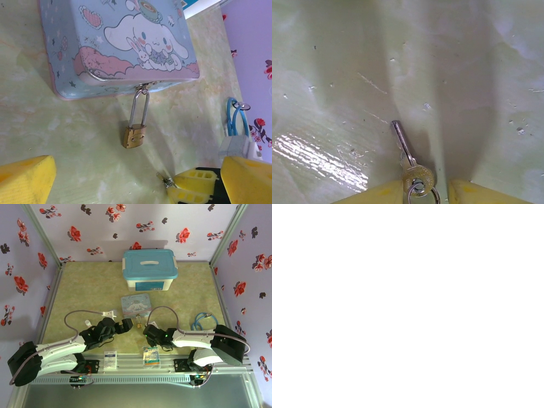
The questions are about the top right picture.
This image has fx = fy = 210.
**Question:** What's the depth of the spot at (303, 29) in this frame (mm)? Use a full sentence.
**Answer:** From the viewpoint of this photo, the spot at (303, 29) is 102 millimeters away.

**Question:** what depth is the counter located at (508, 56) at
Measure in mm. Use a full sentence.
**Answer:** From where the picture was taken, the counter located at (508, 56) is about 91 millimeters away.

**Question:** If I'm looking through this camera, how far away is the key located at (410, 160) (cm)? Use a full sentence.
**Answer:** The range from the camera to the key located at (410, 160) is 9.4 centimeters.

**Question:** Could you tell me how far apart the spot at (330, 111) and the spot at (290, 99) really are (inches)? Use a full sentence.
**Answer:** The spot at (330, 111) and the spot at (290, 99) sit about 0.8 inches from each other.

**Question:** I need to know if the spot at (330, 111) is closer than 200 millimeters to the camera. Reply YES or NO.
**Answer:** YES

